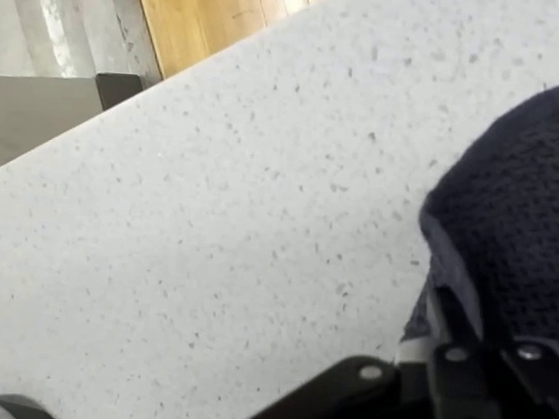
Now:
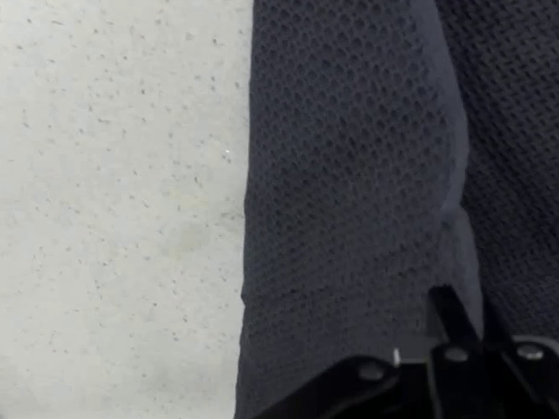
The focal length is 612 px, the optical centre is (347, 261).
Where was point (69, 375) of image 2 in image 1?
out of view
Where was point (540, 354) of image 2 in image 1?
on the gripper
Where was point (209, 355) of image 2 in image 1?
out of view
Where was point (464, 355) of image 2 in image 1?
on the gripper
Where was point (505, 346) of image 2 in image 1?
on the gripper
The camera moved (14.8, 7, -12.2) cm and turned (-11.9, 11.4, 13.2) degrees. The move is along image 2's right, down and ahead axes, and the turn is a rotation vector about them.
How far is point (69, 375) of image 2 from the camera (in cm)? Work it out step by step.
Match in image 1: out of view, so can't triangulate
Depth by eye ≈ 44.4 cm
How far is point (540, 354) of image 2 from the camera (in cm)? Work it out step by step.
Match in image 1: it moves with the camera, so can't triangulate
Depth by eye ≈ 12.4 cm
